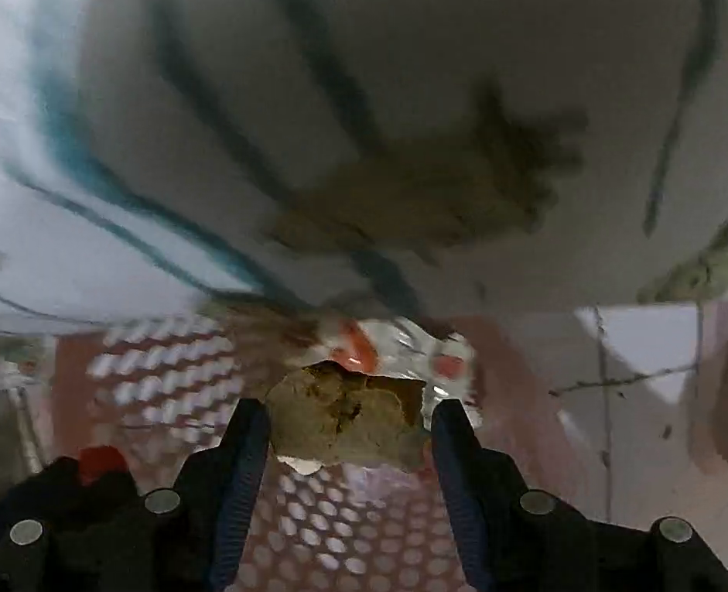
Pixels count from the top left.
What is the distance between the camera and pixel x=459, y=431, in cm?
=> 10.4 cm.
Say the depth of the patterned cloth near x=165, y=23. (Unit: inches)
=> 1.5 in.
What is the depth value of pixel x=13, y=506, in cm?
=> 12.6 cm.
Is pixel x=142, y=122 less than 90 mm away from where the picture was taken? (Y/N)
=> Y.
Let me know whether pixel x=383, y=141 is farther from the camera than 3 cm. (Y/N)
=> Y.
